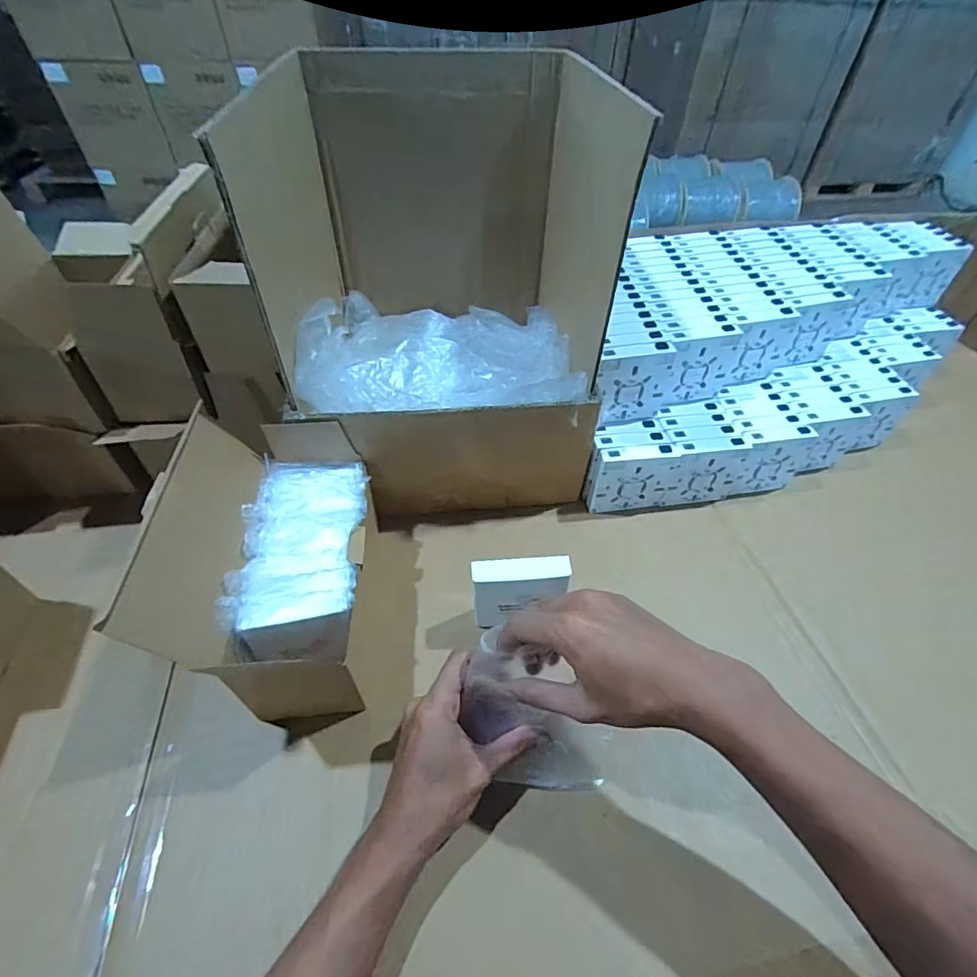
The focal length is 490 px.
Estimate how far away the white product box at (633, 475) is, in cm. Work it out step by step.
Edges: (587, 487), (682, 478)
Real span ~ 10.8 cm
Span in the image = sqrt((682 - 587)**2 + (487 - 478)**2) = 95 px
Distance from the camera = focal length * real span / span in the image = 490 * 10.8 / 95 = 55.7 cm
